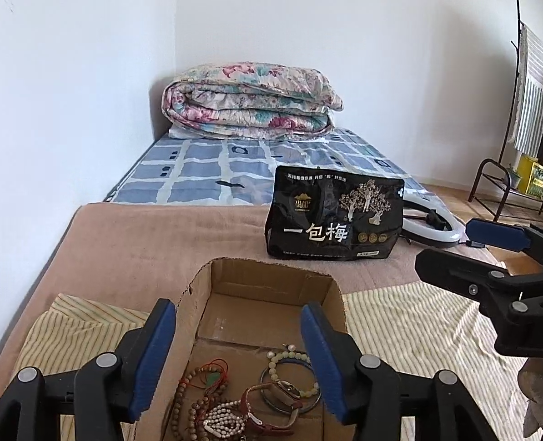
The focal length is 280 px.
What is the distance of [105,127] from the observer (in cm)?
60.0

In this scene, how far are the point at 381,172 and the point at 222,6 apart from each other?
1.19 meters

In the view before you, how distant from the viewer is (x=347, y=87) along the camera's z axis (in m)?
1.52

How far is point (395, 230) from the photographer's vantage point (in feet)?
1.51

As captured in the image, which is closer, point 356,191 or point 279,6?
point 356,191

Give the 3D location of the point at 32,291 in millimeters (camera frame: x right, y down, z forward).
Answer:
(-380, 111, 318)

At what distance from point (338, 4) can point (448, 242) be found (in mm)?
1465

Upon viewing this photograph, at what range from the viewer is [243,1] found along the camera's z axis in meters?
1.18

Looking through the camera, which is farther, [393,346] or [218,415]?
[393,346]

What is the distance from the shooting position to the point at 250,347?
301 millimetres

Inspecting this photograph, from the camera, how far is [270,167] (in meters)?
0.86

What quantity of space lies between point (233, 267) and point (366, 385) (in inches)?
11.47

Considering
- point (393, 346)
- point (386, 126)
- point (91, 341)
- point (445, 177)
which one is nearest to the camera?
point (91, 341)

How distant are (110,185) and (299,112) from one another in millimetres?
791

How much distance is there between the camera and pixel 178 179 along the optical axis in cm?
72.8

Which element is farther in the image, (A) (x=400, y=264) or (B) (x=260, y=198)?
(B) (x=260, y=198)

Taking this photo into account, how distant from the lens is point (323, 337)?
3.69 inches

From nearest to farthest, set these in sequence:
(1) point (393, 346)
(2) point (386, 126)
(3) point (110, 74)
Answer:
(1) point (393, 346), (3) point (110, 74), (2) point (386, 126)

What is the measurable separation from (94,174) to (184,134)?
1.822 ft

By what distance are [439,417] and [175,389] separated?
10.13 inches

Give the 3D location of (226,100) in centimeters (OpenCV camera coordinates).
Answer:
(-16.8, -47.6, 103.1)

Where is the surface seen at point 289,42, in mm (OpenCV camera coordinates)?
(130, -997, 1343)

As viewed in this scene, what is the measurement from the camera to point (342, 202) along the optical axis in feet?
1.47
